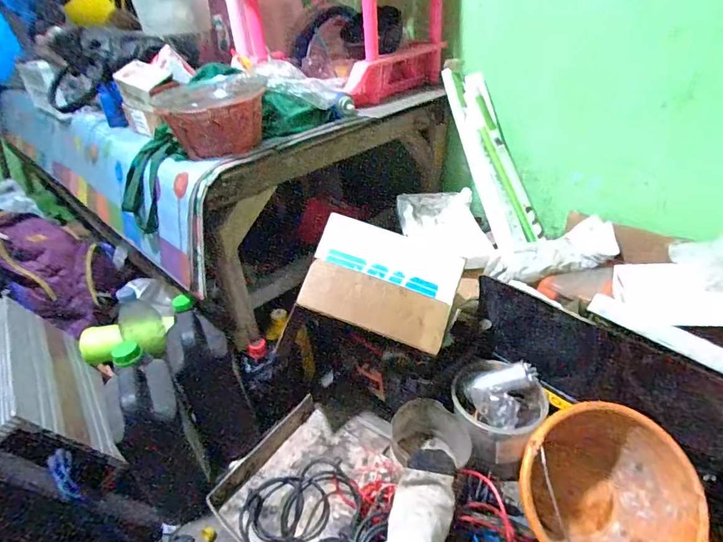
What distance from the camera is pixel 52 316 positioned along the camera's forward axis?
1.068 metres

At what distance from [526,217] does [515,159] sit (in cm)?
16.7

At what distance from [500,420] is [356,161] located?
63.5cm

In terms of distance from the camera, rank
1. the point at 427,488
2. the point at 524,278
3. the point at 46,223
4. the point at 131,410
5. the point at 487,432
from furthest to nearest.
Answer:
1. the point at 46,223
2. the point at 524,278
3. the point at 487,432
4. the point at 131,410
5. the point at 427,488

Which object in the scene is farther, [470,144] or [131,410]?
[470,144]

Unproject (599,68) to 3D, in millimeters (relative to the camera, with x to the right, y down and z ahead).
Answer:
(491, -421, 896)

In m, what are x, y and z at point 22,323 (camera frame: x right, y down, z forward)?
(-0.657, 0.101, 0.784)

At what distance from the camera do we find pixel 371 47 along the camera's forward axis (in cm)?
89.1

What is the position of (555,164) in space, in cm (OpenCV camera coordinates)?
(46.0, -25.4, 102.6)

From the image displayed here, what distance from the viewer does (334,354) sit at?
3.289 feet

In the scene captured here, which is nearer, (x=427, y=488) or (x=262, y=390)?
(x=427, y=488)

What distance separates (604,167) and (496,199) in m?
0.233

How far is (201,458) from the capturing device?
840mm

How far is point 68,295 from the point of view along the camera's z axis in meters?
1.131

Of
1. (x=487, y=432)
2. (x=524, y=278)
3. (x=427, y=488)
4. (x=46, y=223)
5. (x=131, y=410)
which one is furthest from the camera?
(x=46, y=223)

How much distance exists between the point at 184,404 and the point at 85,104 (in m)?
0.828

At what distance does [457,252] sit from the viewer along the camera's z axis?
3.316ft

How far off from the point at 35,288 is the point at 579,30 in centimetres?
135.6

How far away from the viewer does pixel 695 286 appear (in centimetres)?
75.9

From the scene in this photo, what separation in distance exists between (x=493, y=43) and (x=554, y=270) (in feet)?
1.793

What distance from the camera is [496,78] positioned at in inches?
40.49

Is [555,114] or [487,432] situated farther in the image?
[555,114]

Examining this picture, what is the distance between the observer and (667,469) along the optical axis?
691 millimetres
